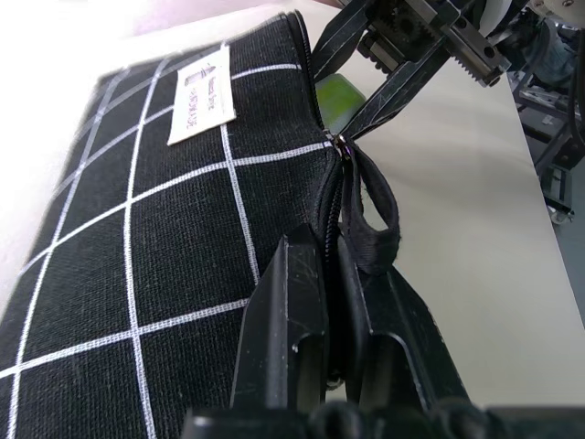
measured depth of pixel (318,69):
6.2 inches
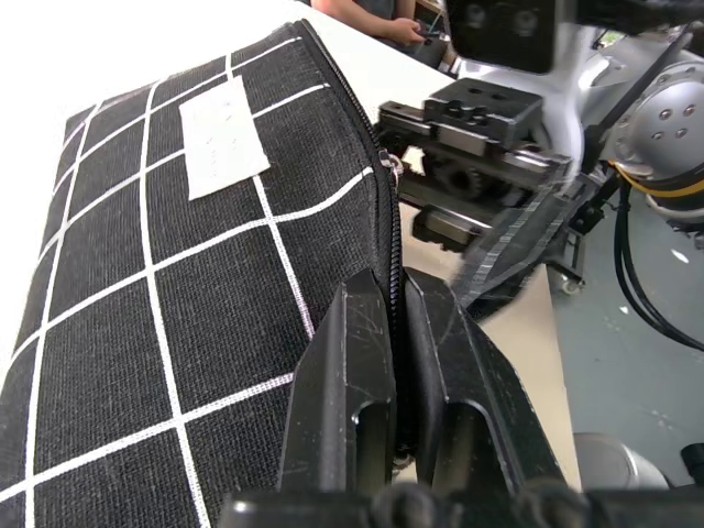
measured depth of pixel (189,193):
5.8 inches
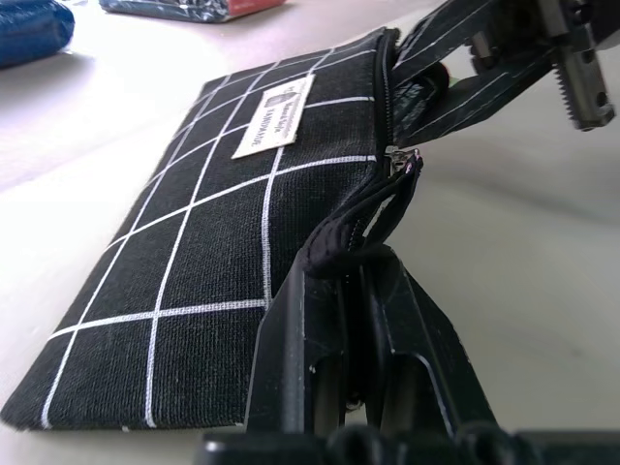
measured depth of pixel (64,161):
9.0 inches
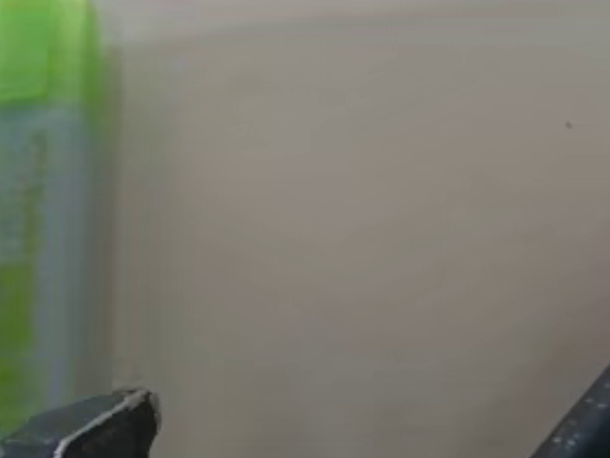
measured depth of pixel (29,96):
6.4 inches
